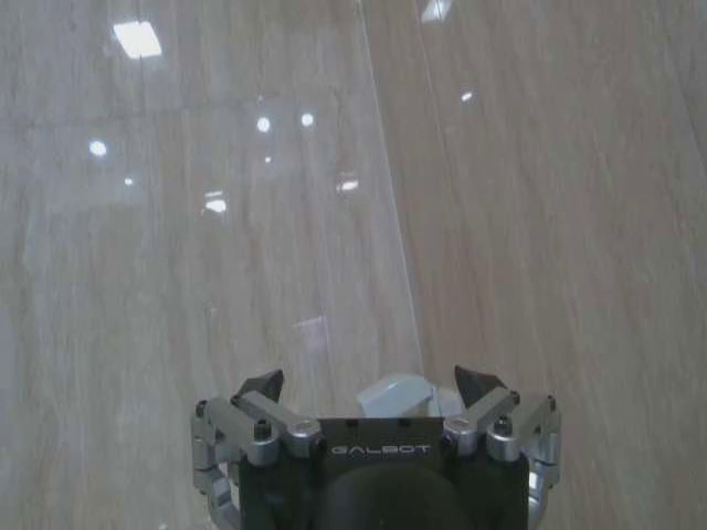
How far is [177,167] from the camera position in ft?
2.208

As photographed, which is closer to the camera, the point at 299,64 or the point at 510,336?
the point at 510,336

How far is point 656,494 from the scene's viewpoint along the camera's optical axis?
26.2 cm

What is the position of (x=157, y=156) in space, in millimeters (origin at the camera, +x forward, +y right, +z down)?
(674, -374, -162)

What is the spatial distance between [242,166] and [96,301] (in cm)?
31.2

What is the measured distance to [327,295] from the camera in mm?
681

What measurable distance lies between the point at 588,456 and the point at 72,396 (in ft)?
2.430

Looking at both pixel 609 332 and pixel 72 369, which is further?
pixel 72 369

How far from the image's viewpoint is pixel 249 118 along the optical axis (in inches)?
28.30

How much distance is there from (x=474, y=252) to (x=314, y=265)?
1.039ft

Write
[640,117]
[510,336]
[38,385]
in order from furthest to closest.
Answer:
[38,385] → [510,336] → [640,117]

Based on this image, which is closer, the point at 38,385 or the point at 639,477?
the point at 639,477

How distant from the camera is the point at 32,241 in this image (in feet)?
2.056

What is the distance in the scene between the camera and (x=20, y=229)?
24.69 inches

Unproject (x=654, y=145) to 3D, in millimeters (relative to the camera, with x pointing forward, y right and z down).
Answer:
(236, 199, -63)

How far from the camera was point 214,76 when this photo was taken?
2.304 feet

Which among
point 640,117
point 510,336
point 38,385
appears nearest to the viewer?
point 640,117

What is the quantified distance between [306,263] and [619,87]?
527 mm

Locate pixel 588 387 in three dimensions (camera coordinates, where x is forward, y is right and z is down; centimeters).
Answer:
(31.5, 20.6, 7.7)

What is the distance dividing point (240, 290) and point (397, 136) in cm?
37.8

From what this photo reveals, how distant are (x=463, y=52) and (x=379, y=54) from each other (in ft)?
1.081

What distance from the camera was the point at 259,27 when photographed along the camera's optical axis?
73.5cm

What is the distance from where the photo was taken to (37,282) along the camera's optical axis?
2.032ft
